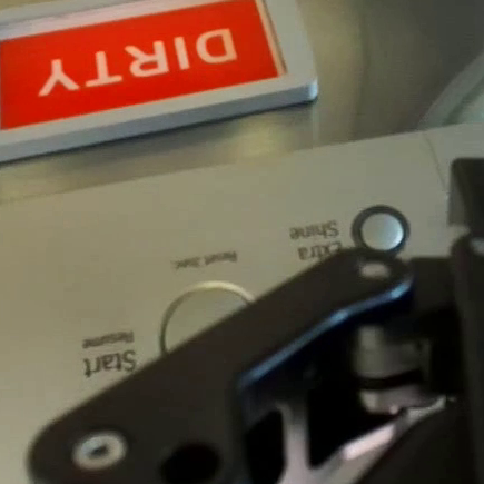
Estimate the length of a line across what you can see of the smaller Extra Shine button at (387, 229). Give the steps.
True span: about 1.3 cm
Endpoints: (353, 221), (408, 235)
Span in pixels = sqrt((408 - 353)^2 + (235 - 221)^2) = 57 px
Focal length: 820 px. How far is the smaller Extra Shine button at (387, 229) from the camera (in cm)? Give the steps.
Distance from the camera = focal length * true span / span in pixels = 820 * 1.3 / 57 = 18.7 cm
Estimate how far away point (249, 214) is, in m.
0.191
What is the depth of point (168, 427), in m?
0.088
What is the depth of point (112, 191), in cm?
19.5
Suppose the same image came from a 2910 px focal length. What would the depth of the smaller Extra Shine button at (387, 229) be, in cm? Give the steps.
Distance from the camera = focal length * true span / span in pixels = 2910 * 1.3 / 57 = 66.4 cm
